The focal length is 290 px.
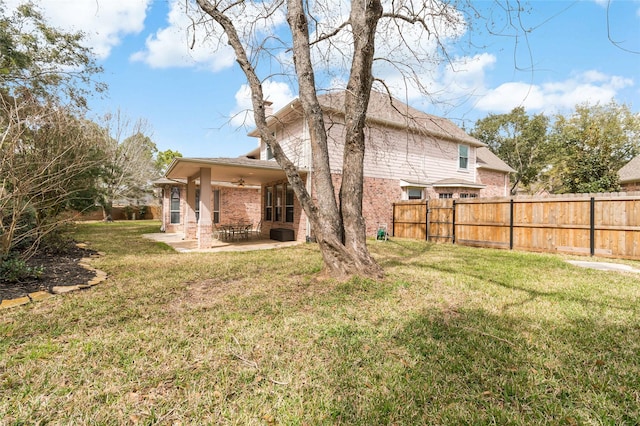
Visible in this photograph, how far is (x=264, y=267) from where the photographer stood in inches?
265

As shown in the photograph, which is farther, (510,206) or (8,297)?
(510,206)

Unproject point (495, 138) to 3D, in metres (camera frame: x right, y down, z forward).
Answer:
(19.87, -8.43, 32.62)

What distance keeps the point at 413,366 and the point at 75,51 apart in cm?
1654

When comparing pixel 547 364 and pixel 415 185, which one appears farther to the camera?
pixel 415 185

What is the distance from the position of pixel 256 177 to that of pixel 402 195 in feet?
23.4

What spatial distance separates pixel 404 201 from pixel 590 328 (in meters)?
10.2

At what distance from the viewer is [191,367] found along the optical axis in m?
2.56

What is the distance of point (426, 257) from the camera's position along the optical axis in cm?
816

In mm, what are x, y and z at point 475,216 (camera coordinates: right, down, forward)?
(5796, 130, 10742)

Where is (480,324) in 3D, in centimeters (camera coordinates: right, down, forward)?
(192, 133, 345)

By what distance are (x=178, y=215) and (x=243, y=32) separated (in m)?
13.5

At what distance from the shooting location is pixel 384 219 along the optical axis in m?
13.7

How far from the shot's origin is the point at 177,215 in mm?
17312

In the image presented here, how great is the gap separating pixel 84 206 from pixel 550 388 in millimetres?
11231

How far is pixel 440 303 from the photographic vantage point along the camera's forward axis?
421cm

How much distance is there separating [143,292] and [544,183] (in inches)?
1508

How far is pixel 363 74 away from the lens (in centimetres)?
553

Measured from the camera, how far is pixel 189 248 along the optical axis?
1023 centimetres

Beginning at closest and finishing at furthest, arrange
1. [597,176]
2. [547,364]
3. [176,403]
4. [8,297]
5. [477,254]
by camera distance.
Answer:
[176,403] < [547,364] < [8,297] < [477,254] < [597,176]

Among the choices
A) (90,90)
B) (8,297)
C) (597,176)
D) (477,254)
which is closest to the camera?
(8,297)

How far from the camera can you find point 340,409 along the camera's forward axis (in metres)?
2.04

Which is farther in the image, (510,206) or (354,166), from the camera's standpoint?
(510,206)
